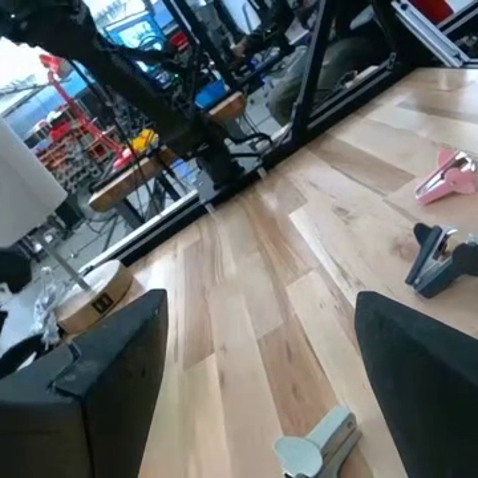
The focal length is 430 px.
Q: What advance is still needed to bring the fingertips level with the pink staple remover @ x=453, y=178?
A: About 0.280 m.
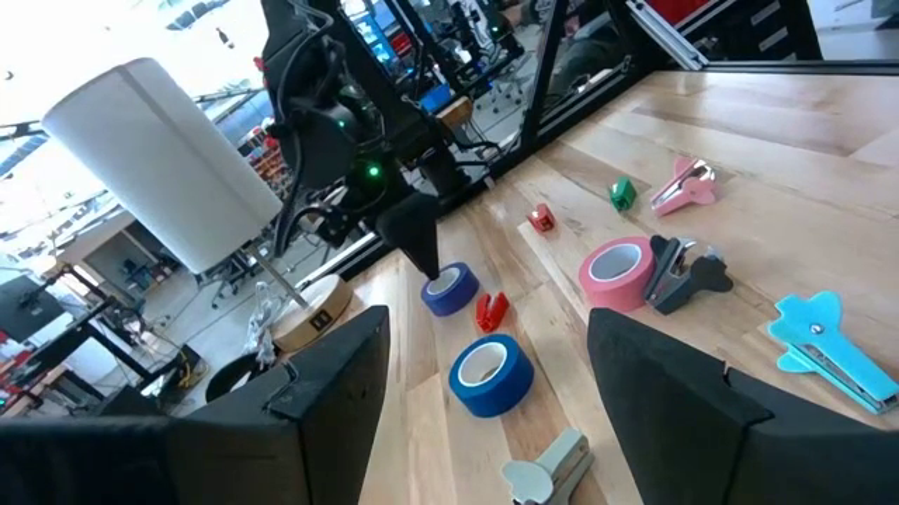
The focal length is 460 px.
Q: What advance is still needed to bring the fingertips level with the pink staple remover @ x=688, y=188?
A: About 0.282 m.
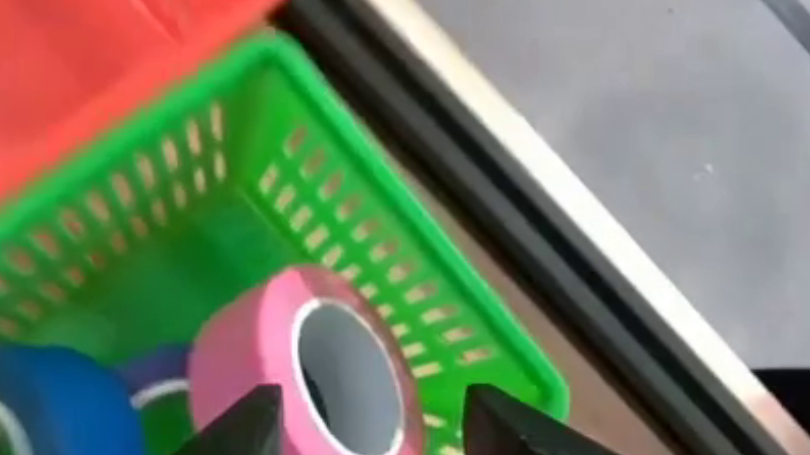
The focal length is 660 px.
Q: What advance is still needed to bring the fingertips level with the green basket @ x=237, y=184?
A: About 0.097 m.
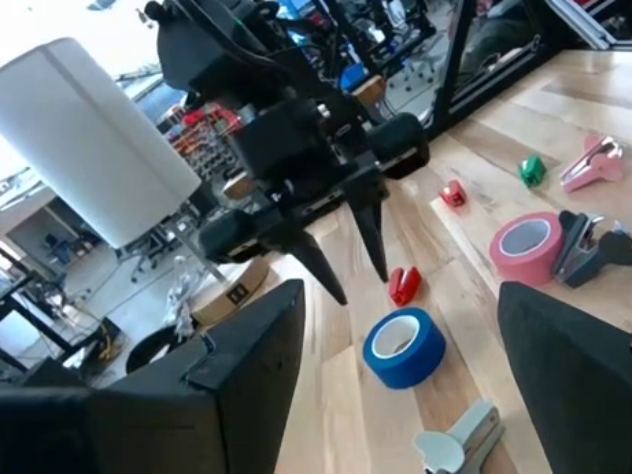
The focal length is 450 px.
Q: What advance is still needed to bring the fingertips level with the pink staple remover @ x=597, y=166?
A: About 0.281 m.
